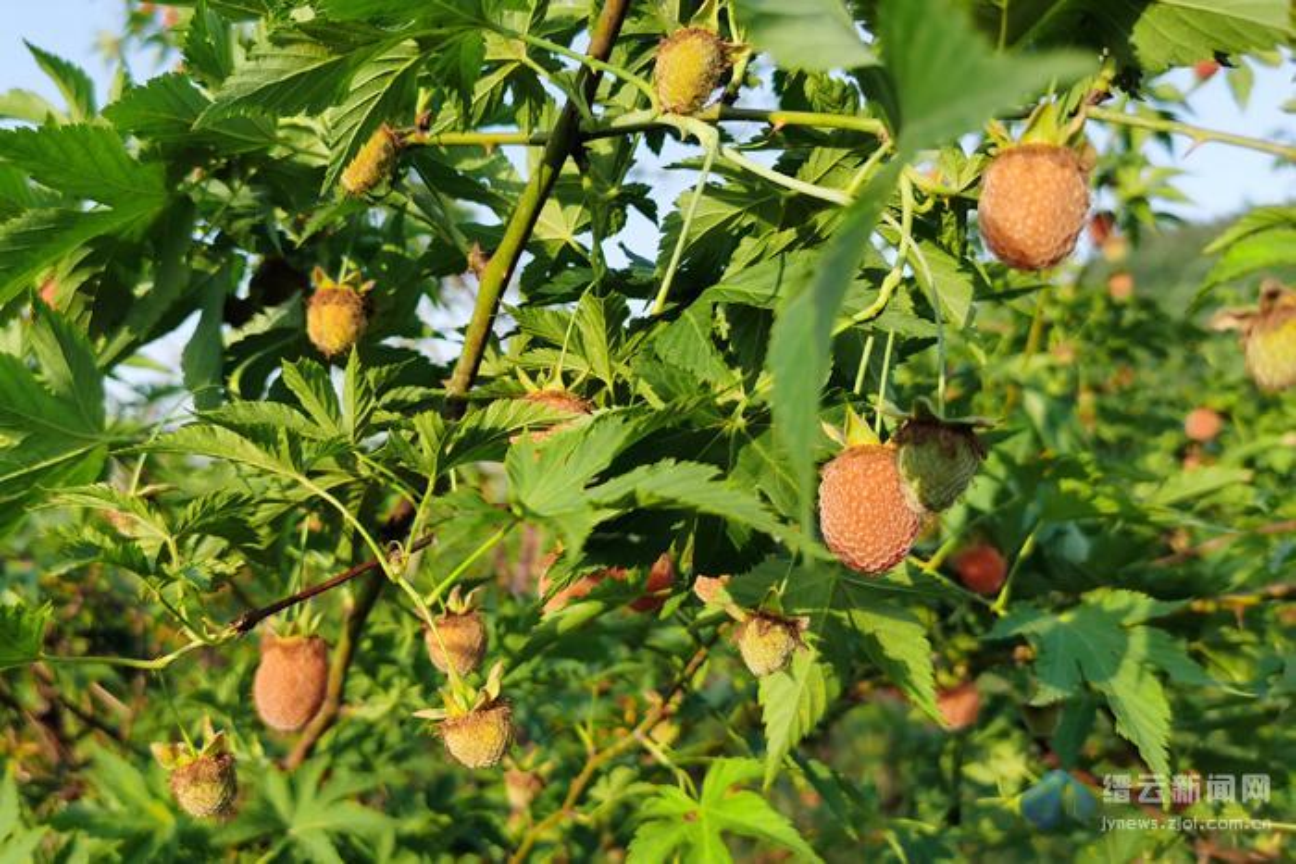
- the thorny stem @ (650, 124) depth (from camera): 0.366 metres
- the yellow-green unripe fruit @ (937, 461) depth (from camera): 0.329 metres
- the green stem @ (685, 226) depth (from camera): 0.355 metres
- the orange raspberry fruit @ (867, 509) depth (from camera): 0.338 metres
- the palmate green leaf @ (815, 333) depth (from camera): 0.245 metres
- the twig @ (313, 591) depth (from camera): 0.393 metres
